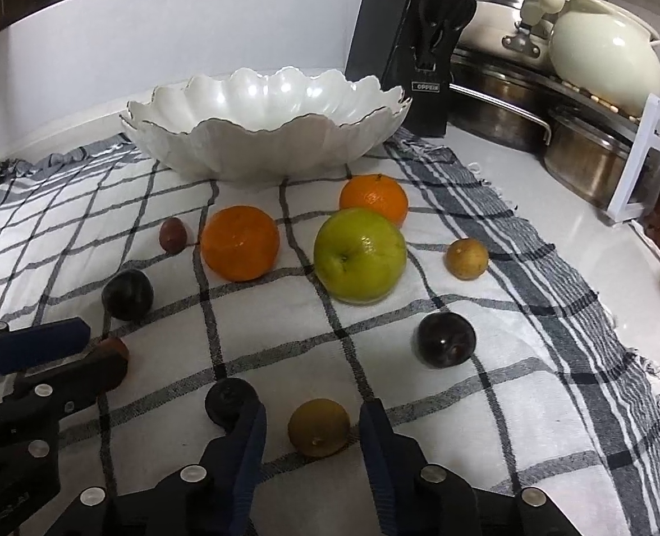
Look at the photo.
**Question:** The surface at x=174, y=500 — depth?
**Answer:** 0.056 m

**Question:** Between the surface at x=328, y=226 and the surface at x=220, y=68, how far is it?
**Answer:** 0.413 m

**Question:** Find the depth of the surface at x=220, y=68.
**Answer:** 0.432 m

